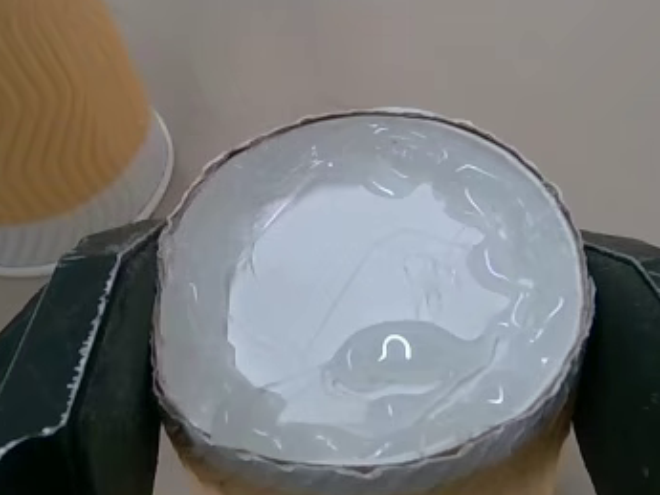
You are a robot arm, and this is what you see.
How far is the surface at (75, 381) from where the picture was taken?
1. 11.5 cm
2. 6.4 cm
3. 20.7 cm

2. 6.4 cm

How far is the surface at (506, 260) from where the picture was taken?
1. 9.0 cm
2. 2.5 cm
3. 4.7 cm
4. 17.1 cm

1. 9.0 cm

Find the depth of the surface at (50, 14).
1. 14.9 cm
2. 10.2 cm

1. 14.9 cm

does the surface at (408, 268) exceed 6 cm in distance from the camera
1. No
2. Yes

2. Yes

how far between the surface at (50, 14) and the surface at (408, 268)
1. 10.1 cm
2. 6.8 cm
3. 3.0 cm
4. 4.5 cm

1. 10.1 cm

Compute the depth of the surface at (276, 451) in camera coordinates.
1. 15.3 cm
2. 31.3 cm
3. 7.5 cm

3. 7.5 cm

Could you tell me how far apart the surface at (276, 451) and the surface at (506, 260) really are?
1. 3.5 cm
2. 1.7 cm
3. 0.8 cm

1. 3.5 cm

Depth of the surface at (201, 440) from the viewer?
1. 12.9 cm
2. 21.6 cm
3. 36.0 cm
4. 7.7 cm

4. 7.7 cm

